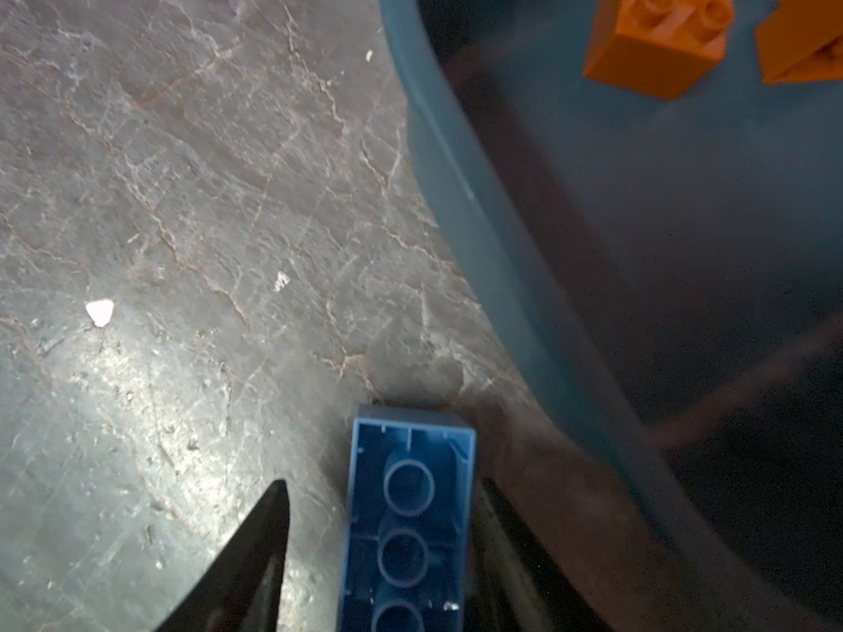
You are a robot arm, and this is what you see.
### Which direction, left or right, in the image should the blue lego at (413, 450) be carried to place it onto the orange brick at (661, 19)?
[A] right
[B] left
A

### Suppose the orange brick at (661, 19) is slid to the right in the camera's view while the gripper stays still. Relative to the gripper, is the orange brick at (661, 19) moving away from it or toward it?
[A] away from it
[B] toward it
A

### Rotating the picture 90 degrees counterclockwise, which would sit farther right, the blue lego at (413, 450) or the orange brick at (661, 19)?
[A] the blue lego
[B] the orange brick
A

